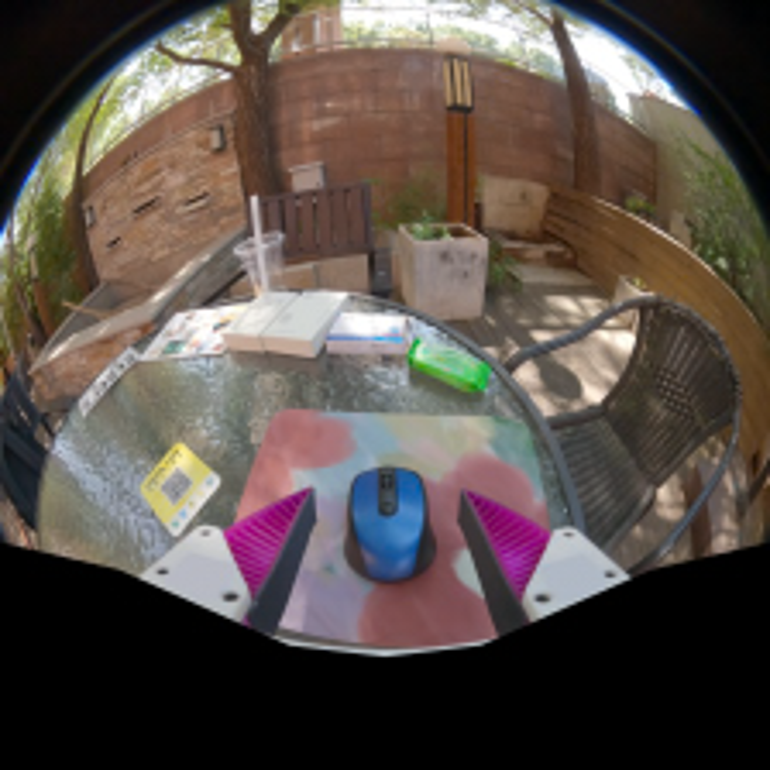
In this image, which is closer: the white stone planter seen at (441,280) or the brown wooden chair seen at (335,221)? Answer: brown wooden chair
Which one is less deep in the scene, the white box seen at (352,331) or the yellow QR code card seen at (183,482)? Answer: yellow QR code card
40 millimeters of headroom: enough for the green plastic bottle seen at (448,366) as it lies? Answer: yes
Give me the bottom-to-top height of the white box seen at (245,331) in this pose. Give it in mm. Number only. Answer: 29
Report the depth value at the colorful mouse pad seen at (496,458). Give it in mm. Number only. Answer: 249
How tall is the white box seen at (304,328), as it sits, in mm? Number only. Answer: 27
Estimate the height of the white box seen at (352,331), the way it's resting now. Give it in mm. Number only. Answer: 17
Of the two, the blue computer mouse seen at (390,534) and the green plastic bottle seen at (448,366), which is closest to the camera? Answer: blue computer mouse
